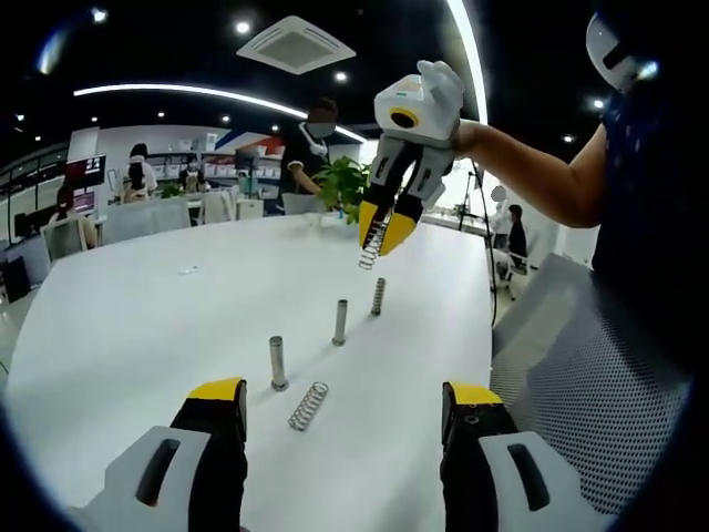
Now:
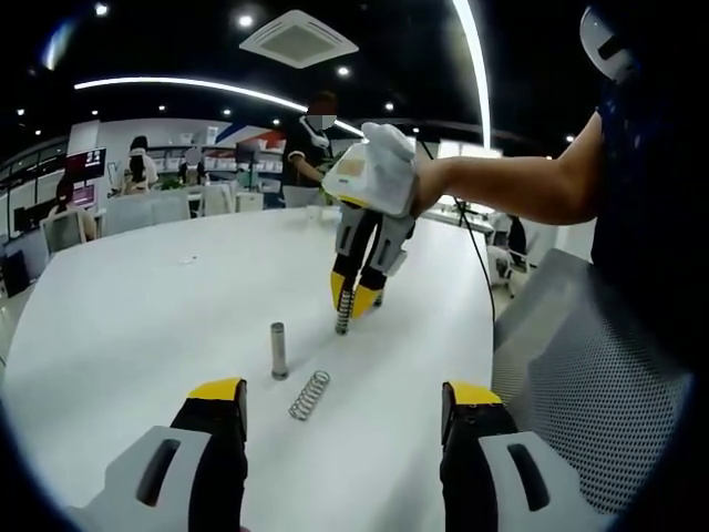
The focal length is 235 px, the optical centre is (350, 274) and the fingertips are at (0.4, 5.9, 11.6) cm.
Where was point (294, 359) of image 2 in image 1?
[292, 371]
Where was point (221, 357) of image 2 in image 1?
[221, 368]
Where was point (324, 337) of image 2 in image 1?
[322, 349]
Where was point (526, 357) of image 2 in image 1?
[525, 362]
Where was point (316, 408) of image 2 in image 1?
[315, 418]
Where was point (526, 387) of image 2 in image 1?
[525, 392]
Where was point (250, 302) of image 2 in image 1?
[250, 313]
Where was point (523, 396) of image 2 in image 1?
[522, 401]
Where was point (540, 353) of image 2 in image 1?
[539, 357]
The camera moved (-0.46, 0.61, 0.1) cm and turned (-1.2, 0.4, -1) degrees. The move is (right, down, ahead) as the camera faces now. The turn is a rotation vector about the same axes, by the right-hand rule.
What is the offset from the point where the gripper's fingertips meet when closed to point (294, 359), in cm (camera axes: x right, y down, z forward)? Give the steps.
Match in image 1: (292, 371)
Lens distortion: small
Without the rotation = (292, 371) rotated by (1.2, -0.4, 1) degrees = (289, 364)
Parallax in x = 289 - 294 = -5 px, too small to triangulate
Depth by eye ~ 22.6 cm
Right of the camera ~ -5.8 cm
Down from the camera ~ 8.7 cm
Offset = (right, down, depth) - fingertips = (-5.8, 8.7, 22.6) - (0.4, 5.9, 11.6) = (-6.2, 2.8, 11.0) cm
Between the fingers? no
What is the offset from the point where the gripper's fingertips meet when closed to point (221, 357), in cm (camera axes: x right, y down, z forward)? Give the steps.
Match in image 1: (221, 368)
Lens distortion: too large to triangulate
Depth by eye ~ 20.5 cm
Right of the camera ~ -13.3 cm
Down from the camera ~ 8.5 cm
Offset = (right, down, depth) - fingertips = (-13.3, 8.5, 20.5) - (0.4, 5.9, 11.6) = (-13.7, 2.6, 8.9) cm
Between the fingers? no
